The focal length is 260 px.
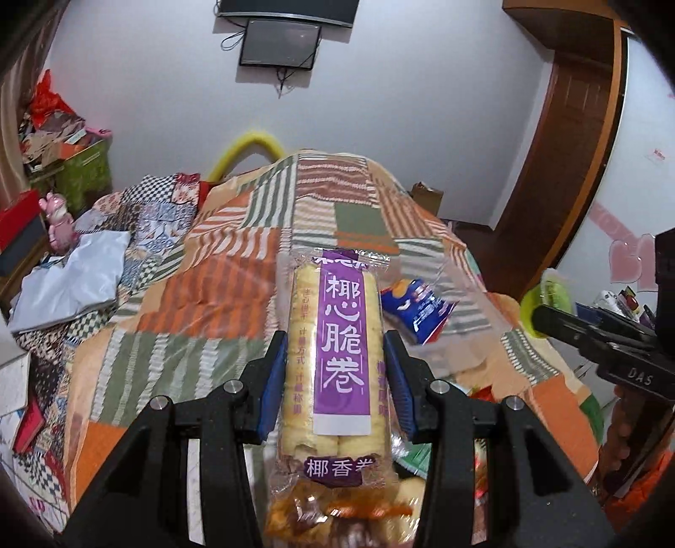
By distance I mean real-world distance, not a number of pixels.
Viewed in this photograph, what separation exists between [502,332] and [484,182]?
202.5cm

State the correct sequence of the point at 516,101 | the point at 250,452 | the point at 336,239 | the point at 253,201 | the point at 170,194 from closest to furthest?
the point at 250,452, the point at 336,239, the point at 253,201, the point at 170,194, the point at 516,101

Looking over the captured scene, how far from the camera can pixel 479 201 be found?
201.2 centimetres

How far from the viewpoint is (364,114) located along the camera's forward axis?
1361 millimetres

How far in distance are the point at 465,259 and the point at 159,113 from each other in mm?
1665

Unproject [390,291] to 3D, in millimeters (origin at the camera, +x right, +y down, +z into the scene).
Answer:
(69, 26, 343)

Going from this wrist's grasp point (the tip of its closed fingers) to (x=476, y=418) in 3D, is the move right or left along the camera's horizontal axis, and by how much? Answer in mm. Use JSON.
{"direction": "right", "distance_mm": 43}

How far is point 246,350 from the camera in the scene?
0.26m

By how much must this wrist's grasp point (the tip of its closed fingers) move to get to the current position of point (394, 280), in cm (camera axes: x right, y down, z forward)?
(9.5, -2.1, 30.2)

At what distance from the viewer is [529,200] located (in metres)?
1.70

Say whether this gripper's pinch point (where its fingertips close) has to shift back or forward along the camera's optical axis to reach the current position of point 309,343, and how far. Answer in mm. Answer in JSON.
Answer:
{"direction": "back", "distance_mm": 29}

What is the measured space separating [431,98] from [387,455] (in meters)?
1.84

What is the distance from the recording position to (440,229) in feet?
1.95

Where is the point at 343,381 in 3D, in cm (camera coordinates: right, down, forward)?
(0.2, 4.2, 9.3)

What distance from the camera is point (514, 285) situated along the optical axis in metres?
1.67

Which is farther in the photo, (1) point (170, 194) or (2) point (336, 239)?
(1) point (170, 194)

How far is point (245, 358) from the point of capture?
255mm

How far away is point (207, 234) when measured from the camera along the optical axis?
0.44 m

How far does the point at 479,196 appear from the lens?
197.4 cm

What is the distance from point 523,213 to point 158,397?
8.006 ft

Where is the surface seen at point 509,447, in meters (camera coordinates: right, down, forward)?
(0.046, 0.048, 0.047)

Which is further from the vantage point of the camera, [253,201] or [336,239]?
[253,201]

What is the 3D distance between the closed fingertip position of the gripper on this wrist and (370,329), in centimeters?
2.6

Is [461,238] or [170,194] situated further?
[461,238]

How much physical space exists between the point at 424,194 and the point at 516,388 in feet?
4.64

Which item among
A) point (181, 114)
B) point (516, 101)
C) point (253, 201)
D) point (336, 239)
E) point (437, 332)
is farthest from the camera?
point (516, 101)

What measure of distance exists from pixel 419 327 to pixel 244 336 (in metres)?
0.21
